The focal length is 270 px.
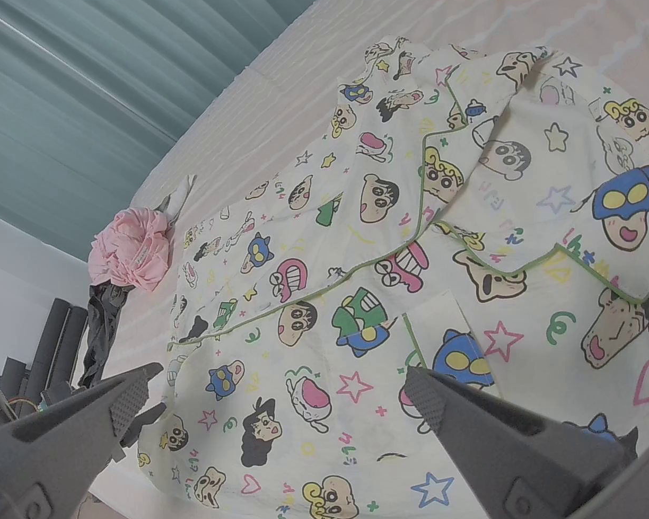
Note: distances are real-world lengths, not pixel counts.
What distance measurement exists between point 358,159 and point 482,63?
0.157 m

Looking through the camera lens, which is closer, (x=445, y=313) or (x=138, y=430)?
(x=445, y=313)

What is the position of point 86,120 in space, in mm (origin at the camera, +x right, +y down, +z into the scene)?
(-1384, -829, 1114)

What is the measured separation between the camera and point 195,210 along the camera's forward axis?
0.566 m

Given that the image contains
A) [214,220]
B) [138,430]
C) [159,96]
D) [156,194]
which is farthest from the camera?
[159,96]

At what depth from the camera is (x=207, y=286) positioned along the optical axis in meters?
0.384

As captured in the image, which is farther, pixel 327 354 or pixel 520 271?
pixel 327 354

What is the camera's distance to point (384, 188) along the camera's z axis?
10.07 inches

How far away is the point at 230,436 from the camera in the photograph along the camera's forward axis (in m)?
0.241

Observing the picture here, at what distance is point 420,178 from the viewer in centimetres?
22.7

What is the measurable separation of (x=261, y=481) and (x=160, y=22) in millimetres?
1698

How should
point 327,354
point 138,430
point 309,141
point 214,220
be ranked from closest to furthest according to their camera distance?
1. point 327,354
2. point 138,430
3. point 309,141
4. point 214,220

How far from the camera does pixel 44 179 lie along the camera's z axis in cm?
127.1

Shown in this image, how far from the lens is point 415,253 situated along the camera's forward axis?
0.216m

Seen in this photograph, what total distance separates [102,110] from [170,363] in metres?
1.656

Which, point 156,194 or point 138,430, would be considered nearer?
point 138,430

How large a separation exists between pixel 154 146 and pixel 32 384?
2058 mm

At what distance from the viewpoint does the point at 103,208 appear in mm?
1604

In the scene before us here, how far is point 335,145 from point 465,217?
0.641 feet

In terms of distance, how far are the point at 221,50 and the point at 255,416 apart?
1.566 metres

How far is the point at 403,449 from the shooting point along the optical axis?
16.1 cm

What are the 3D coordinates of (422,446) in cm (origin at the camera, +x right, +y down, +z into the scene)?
(6.6, 11.7, 15.6)

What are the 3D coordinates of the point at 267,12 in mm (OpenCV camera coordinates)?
(-228, -1221, 1034)
